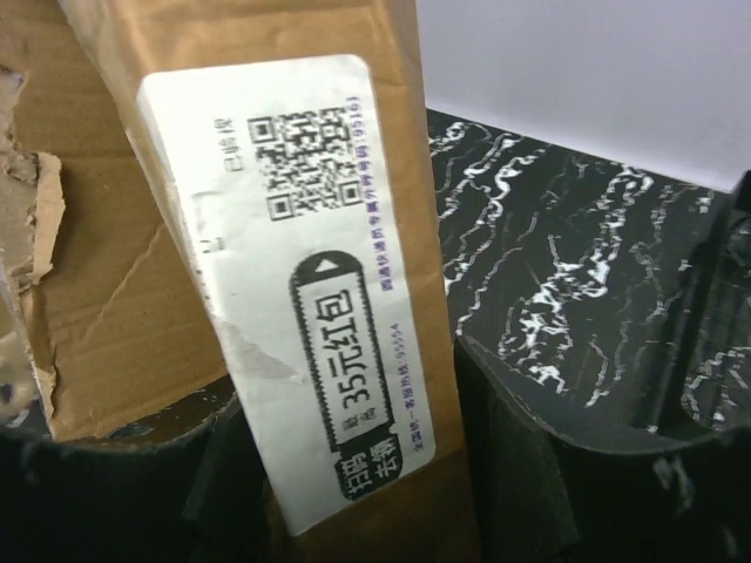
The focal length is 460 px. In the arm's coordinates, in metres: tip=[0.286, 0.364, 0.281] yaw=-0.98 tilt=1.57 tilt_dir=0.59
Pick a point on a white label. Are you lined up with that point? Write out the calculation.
White label: pixel (270, 146)
Going straight down, the gripper lands at: (431, 533)
Error right in the image: about -0.002 m
Error up in the image: about -0.019 m (as if seen from straight overhead; perspective puts the point's pixel above the landing spot)
Image right, in the arm's axes = (cos(yaw), sin(yaw)) = (cos(-0.98), sin(-0.98)) = (0.557, -0.830)
Image up, in the arm's axes = (-sin(yaw), cos(yaw)) = (0.830, 0.557)
Move = error right * image right + error up * image up = -0.002 * (0.557, -0.830) + (-0.019) * (0.830, 0.557) = (-0.017, -0.009) m
New position = tip + move = (0.286, 0.364) + (-0.017, -0.009) = (0.269, 0.355) m
Distance to move = sqrt((-0.017)^2 + (-0.009)^2) = 0.019 m
Lined up (within 0.02 m)? 0.019 < 0.02, so yes
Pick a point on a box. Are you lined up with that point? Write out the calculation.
Box: pixel (272, 116)
Going straight down, the gripper lands at: (431, 533)
Error right in the image: about -0.001 m
Error up in the image: about -0.016 m (as if seen from straight overhead; perspective puts the point's pixel above the landing spot)
Image right, in the arm's axes = (cos(yaw), sin(yaw)) = (cos(-0.98), sin(-0.98)) = (0.557, -0.830)
Image up, in the arm's axes = (-sin(yaw), cos(yaw)) = (0.830, 0.557)
Move = error right * image right + error up * image up = -0.001 * (0.557, -0.830) + (-0.016) * (0.830, 0.557) = (-0.014, -0.008) m
New position = tip + move = (0.286, 0.364) + (-0.014, -0.008) = (0.272, 0.356) m
Distance to move = sqrt((-0.014)^2 + (-0.008)^2) = 0.016 m
Lined up (within 0.02 m)? 0.016 < 0.02, so yes
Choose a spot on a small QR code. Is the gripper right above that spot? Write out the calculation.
Small QR code: pixel (303, 149)
Going straight down, the gripper lands at: (431, 533)
Error right in the image: about 0.003 m
Error up in the image: about -0.017 m (as if seen from straight overhead; perspective puts the point's pixel above the landing spot)
Image right, in the arm's axes = (cos(yaw), sin(yaw)) = (cos(-0.98), sin(-0.98)) = (0.557, -0.830)
Image up, in the arm's axes = (-sin(yaw), cos(yaw)) = (0.830, 0.557)
Move = error right * image right + error up * image up = 0.003 * (0.557, -0.830) + (-0.017) * (0.830, 0.557) = (-0.012, -0.012) m
New position = tip + move = (0.286, 0.364) + (-0.012, -0.012) = (0.274, 0.352) m
Distance to move = sqrt((-0.012)^2 + (-0.012)^2) = 0.017 m
Lined up (within 0.02 m)? 0.017 < 0.02, so yes
